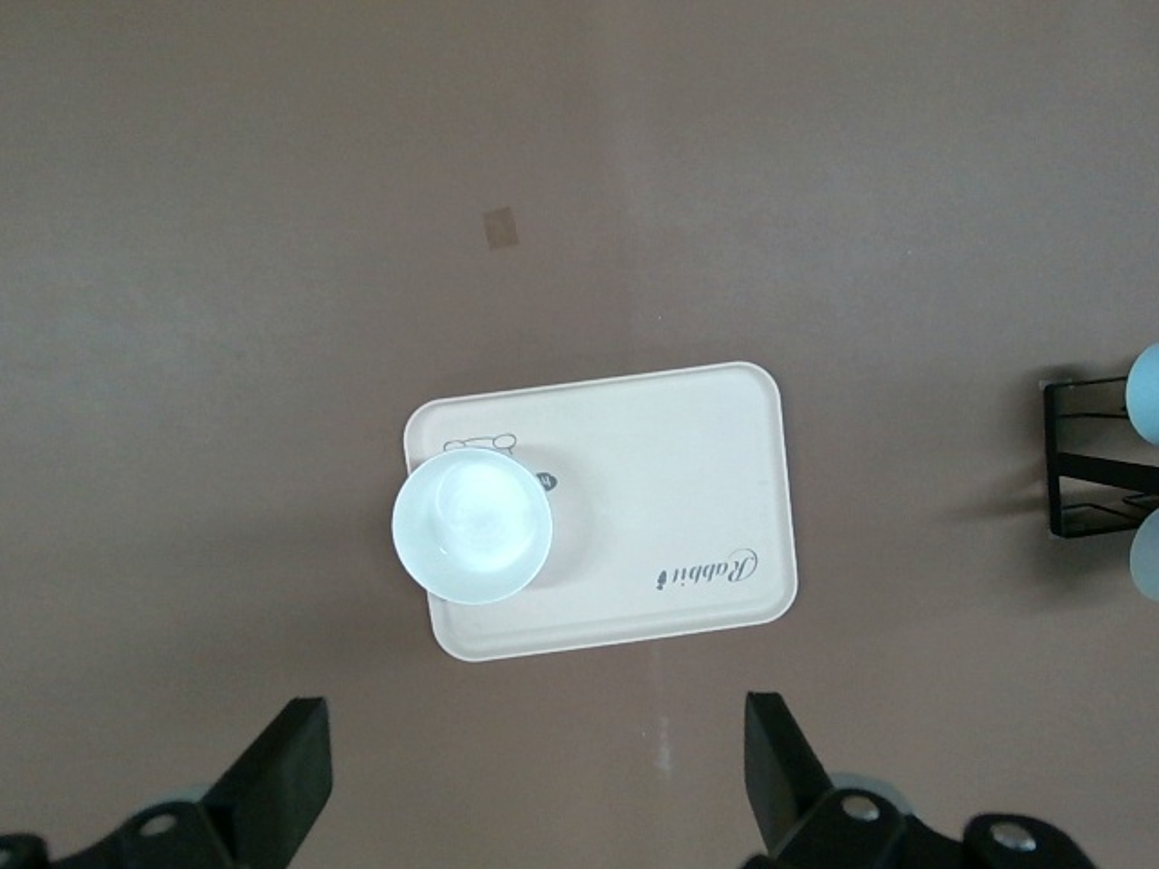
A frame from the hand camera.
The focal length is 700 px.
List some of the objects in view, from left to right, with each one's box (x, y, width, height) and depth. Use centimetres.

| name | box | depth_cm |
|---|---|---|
| white bowl | [393, 449, 159, 156] | 56.2 |
| white rectangular tray | [404, 362, 393, 299] | 57.9 |
| black metal rack | [1043, 377, 116, 161] | 58.6 |

